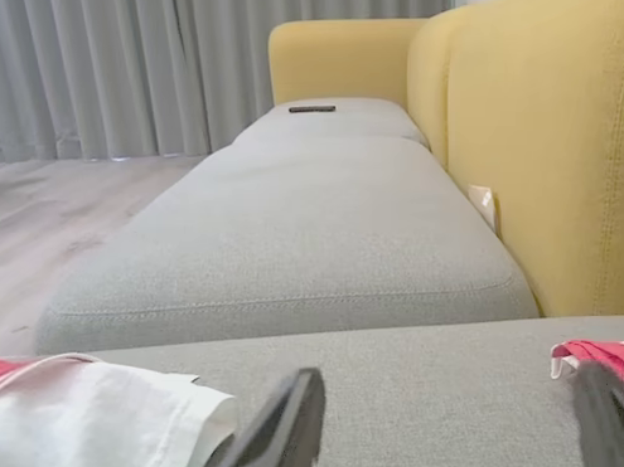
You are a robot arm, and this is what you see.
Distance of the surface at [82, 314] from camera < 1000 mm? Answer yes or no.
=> Yes.
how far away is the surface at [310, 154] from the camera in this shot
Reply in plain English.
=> The scene depth at the surface at [310, 154] is 1341 mm.
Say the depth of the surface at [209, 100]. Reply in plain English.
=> From where the picture was taken, the surface at [209, 100] is about 3947 mm away.
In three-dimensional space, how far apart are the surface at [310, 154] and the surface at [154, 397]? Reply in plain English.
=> Measured point to point, the surface at [310, 154] and the surface at [154, 397] are 1080 mm apart.
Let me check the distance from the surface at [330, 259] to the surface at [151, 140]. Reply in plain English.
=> A string stretched from the surface at [330, 259] to the surface at [151, 140] would measure 3474 mm.
